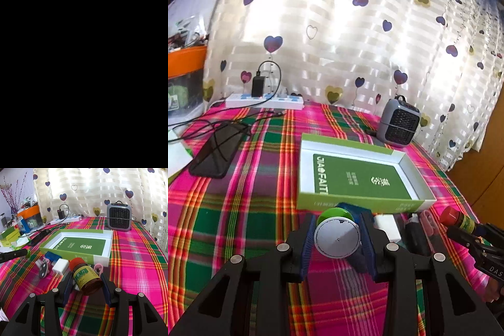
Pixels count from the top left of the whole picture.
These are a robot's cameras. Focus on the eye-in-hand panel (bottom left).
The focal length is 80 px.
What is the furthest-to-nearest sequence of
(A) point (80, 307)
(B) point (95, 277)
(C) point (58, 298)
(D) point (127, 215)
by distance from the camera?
(D) point (127, 215), (A) point (80, 307), (B) point (95, 277), (C) point (58, 298)

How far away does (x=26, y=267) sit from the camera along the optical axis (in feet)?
0.77

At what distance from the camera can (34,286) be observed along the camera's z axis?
168 millimetres

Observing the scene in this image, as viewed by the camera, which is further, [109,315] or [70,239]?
[70,239]

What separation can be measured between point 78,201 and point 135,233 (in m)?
0.47

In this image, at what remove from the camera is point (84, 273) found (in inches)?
3.84

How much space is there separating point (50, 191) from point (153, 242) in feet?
2.68

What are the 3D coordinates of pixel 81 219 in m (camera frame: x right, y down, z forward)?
(-0.019, -0.243, 0.557)

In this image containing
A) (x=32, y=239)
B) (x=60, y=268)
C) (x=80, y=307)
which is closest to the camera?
(x=80, y=307)

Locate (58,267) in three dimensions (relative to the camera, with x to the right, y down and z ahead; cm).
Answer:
(-6.4, 4.0, 19.0)

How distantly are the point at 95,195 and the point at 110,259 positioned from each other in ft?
1.64

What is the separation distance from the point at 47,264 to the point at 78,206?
1.766ft

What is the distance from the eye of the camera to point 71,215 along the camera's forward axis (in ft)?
1.83

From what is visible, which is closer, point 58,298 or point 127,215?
point 58,298

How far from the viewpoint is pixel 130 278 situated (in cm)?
15.5

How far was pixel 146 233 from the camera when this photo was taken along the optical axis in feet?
1.02

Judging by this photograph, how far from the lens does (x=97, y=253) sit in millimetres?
240

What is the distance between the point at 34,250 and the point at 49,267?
0.17 m

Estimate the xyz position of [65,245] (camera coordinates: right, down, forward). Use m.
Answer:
(-0.069, -0.026, 0.298)

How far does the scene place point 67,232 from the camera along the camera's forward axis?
0.35 m

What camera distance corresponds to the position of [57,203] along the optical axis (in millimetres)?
572

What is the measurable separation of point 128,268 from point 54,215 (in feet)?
2.43

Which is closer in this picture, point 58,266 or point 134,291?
point 134,291
